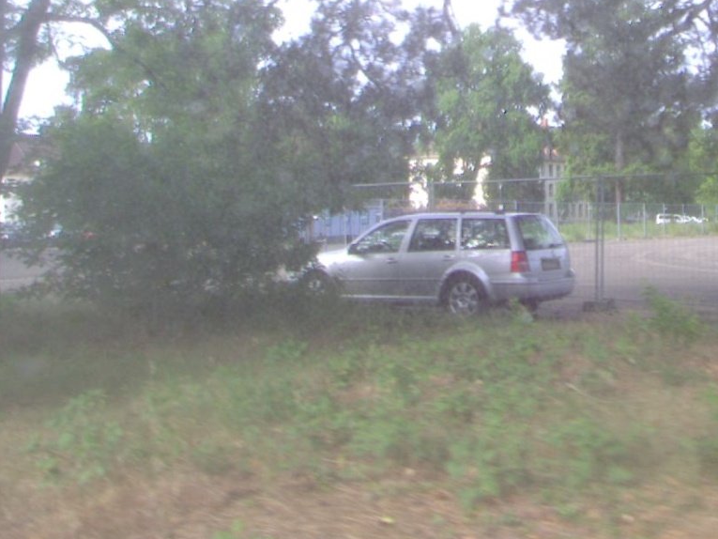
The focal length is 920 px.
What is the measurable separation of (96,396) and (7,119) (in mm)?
2948

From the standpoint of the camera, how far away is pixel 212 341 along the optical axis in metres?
10.0

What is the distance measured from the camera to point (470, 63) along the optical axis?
33.7 ft

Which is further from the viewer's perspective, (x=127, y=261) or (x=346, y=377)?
(x=127, y=261)

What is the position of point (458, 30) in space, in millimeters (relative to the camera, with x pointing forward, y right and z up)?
(9912, 1084, 2505)

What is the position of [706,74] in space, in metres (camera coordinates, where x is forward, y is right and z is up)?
(11.94, 4.71, 2.54)

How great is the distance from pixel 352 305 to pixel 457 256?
1.68 metres

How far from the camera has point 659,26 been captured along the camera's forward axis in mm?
12455

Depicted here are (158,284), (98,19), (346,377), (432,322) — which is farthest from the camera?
(98,19)

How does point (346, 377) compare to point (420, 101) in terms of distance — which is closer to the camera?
point (346, 377)

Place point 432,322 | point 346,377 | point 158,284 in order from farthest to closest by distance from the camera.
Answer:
point 432,322, point 158,284, point 346,377

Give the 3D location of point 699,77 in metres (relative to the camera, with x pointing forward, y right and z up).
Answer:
(11.55, 4.47, 2.42)

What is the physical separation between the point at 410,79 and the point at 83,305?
4.61 meters

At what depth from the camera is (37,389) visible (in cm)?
776

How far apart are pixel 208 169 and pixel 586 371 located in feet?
17.8

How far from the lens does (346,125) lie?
433 inches

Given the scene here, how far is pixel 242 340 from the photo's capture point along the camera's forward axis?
32.5 feet

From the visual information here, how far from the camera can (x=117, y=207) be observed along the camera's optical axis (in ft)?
32.6

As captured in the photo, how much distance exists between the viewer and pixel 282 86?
9.43 m

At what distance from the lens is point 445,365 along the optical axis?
7.07 m

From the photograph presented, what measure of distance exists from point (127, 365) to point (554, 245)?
19.1 feet

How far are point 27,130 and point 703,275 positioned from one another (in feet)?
51.8

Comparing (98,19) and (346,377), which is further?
(98,19)
